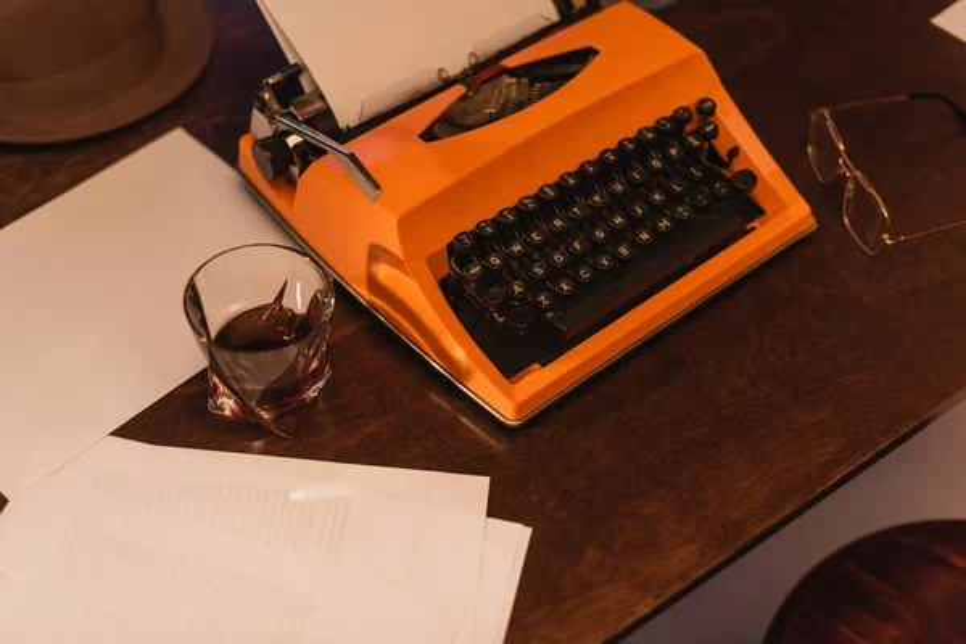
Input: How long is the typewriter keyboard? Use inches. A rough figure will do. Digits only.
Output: 9
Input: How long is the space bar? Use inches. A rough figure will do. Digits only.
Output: 6
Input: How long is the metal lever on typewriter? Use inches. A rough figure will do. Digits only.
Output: 4
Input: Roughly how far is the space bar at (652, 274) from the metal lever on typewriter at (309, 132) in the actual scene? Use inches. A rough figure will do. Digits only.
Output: 10
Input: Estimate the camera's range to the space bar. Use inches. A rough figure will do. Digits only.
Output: 37
